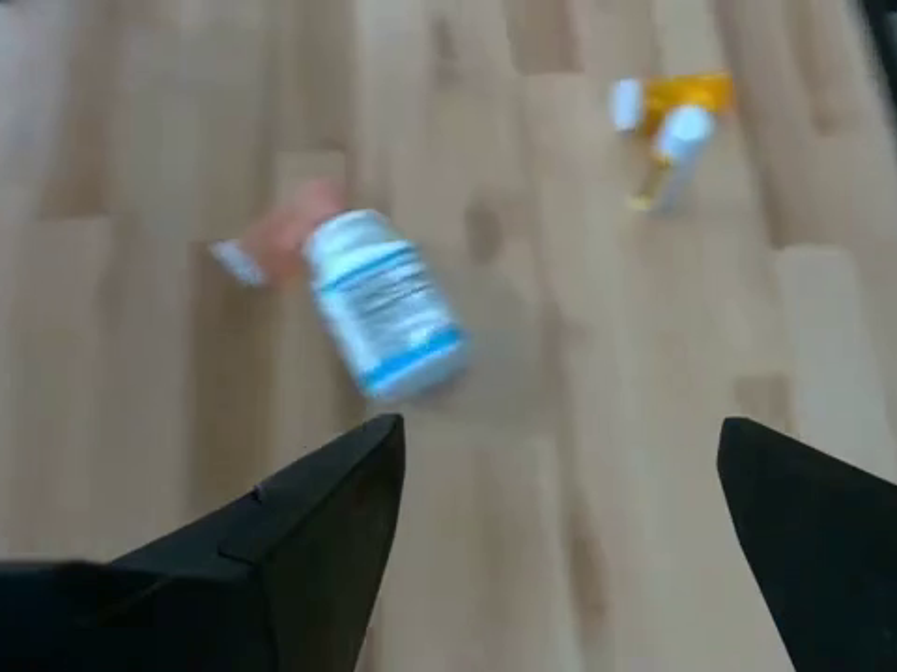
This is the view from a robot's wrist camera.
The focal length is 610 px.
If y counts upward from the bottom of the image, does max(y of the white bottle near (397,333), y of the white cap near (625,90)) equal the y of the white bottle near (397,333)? no
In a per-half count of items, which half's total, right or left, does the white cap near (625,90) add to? right
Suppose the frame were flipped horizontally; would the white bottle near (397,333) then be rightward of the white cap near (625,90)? yes
